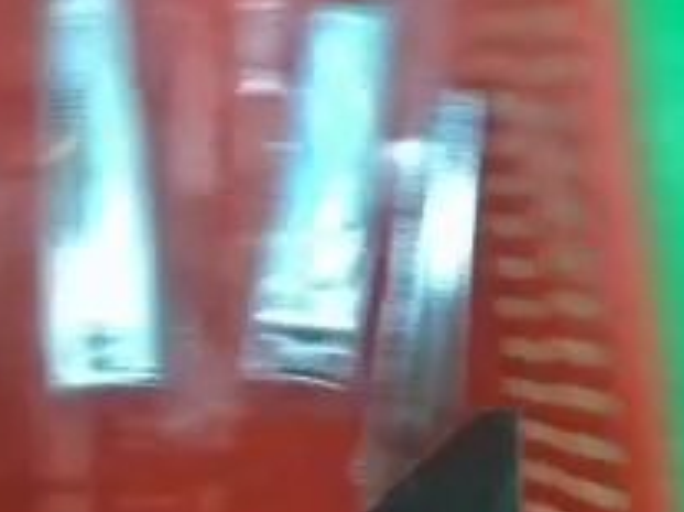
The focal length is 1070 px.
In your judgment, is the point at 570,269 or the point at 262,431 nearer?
the point at 570,269

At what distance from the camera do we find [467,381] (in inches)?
7.51

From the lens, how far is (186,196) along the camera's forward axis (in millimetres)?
193

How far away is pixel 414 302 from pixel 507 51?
4.7cm

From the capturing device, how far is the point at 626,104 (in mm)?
137

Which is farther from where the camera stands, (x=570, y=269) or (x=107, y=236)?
(x=107, y=236)

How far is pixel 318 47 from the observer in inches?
7.53

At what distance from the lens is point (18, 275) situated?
0.192 meters

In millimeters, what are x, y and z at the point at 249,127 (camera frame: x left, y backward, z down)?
(15, -192, -22)

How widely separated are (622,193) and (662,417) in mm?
31

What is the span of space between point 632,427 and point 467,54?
78 mm

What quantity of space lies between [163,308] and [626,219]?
0.087m

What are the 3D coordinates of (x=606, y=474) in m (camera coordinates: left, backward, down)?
(-0.038, -0.149, 0.031)

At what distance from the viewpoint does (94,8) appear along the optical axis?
0.190 meters

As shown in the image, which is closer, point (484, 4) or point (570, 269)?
point (570, 269)

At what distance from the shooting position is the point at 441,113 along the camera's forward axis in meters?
0.186

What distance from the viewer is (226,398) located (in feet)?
0.632

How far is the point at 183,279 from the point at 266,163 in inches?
0.97

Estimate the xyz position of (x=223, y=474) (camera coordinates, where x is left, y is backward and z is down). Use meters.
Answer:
(0.020, -0.192, 0.038)

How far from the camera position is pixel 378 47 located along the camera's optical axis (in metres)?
0.192
